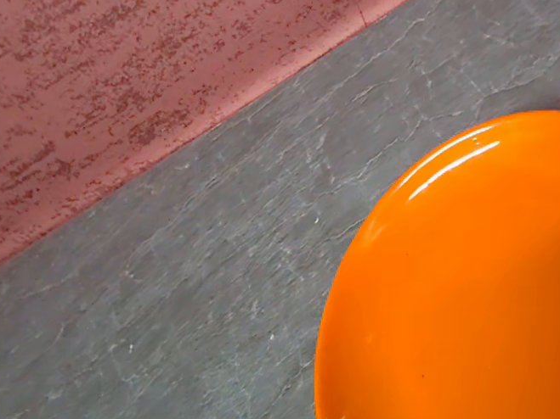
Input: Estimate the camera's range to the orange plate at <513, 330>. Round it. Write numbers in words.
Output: twenty centimetres
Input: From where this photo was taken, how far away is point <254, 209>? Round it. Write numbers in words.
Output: thirty-eight centimetres
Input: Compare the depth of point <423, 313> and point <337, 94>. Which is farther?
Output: point <337, 94>
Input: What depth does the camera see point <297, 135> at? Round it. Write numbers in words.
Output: thirty-nine centimetres
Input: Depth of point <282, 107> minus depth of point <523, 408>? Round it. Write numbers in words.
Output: twenty-four centimetres
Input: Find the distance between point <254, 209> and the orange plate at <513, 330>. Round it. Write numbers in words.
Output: twenty-one centimetres
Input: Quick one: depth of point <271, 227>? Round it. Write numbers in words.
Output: thirty-six centimetres
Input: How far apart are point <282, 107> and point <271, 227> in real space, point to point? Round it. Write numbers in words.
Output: ten centimetres
